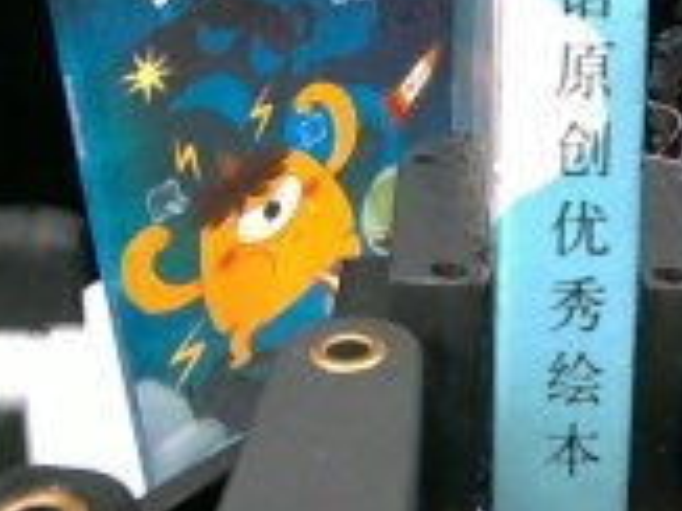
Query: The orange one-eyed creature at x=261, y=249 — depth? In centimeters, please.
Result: approximately 37.9 cm
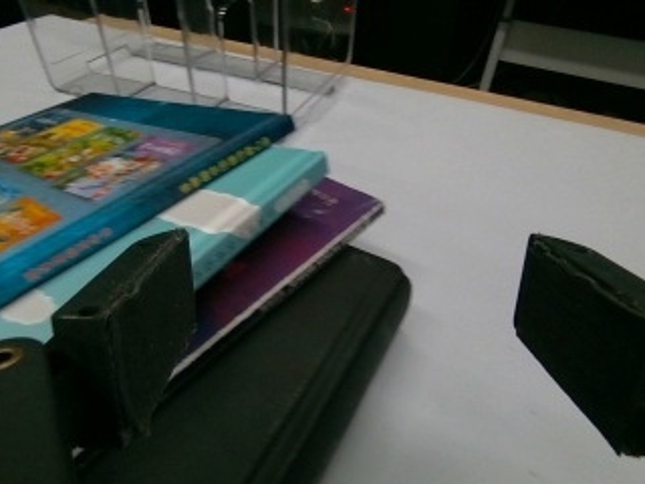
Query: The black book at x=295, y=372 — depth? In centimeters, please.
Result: approximately 15.1 cm
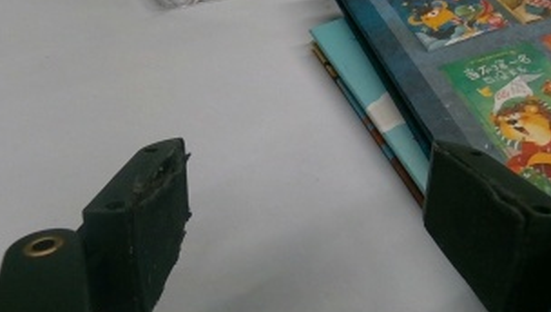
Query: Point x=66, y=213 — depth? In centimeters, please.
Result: approximately 14.1 cm
